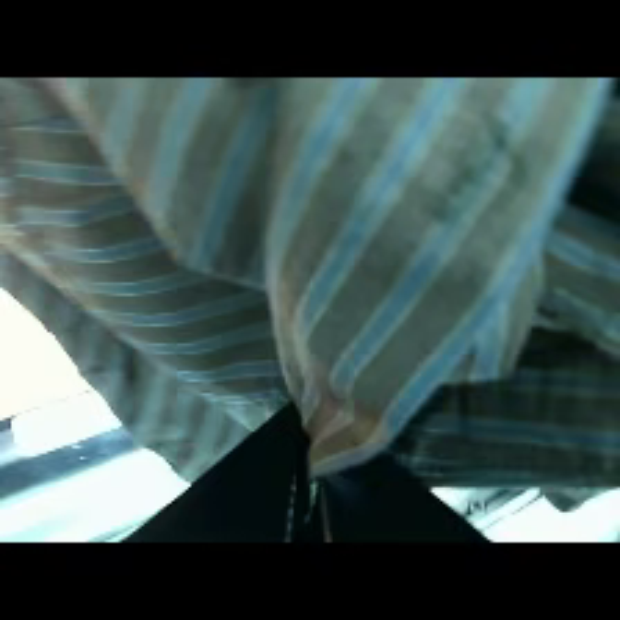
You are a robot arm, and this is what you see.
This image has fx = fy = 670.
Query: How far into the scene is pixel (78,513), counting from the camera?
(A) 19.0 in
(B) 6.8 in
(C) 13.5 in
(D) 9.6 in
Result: D
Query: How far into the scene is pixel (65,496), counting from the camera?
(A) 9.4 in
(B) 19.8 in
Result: A
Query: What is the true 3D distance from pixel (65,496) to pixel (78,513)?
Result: 0.4 in
